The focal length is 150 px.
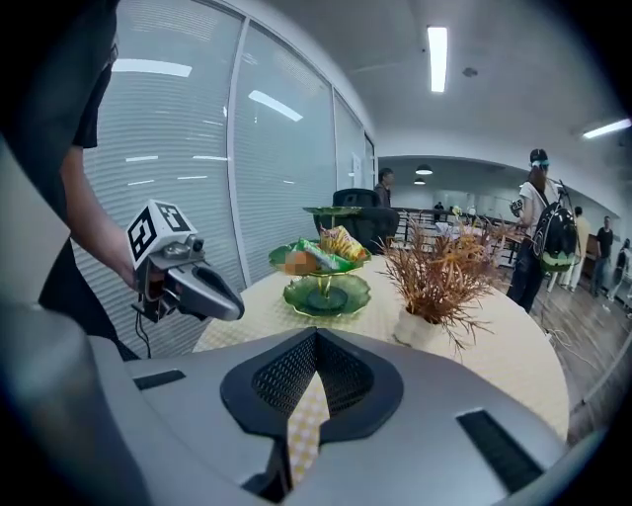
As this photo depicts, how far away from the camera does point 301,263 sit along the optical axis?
0.804ft

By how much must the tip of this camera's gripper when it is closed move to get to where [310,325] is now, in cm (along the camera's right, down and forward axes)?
(-0.9, 12.2, 23.8)

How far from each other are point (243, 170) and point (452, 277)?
842mm

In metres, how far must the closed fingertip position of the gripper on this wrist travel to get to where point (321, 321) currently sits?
0.28

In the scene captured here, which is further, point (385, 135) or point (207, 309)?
point (385, 135)

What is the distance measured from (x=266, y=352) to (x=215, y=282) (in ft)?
0.59

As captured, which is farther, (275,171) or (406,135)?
(406,135)

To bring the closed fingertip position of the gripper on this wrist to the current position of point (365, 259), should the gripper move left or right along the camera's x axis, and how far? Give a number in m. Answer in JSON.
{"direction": "right", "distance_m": 0.088}

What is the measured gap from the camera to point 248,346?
0.07 meters

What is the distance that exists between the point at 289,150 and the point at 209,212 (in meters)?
0.65

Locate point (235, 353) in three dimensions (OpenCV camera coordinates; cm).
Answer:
(-4.1, 4.9, 6.1)

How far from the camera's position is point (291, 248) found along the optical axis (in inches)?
13.56

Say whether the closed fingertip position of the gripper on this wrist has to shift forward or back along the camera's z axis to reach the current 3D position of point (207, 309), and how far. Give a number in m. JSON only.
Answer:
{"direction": "forward", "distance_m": 0.046}

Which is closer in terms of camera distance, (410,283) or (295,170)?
(410,283)

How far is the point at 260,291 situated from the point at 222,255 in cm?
29.1

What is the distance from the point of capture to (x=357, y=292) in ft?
1.41

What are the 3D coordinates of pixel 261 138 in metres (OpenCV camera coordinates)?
(-0.304, -0.628, 0.664)

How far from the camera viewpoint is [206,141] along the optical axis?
457 mm

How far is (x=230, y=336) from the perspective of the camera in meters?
0.31

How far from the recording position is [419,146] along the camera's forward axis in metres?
2.39

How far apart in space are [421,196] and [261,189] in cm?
412.9

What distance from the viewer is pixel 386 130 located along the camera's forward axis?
100.72 inches

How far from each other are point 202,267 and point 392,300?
47.2 cm

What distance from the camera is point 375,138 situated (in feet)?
8.66

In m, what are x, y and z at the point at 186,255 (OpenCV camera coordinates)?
(-0.186, 0.002, 0.172)

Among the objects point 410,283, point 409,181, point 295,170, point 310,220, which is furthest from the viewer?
point 409,181

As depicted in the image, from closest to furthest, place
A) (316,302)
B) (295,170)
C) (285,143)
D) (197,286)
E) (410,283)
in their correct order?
(197,286)
(410,283)
(316,302)
(285,143)
(295,170)
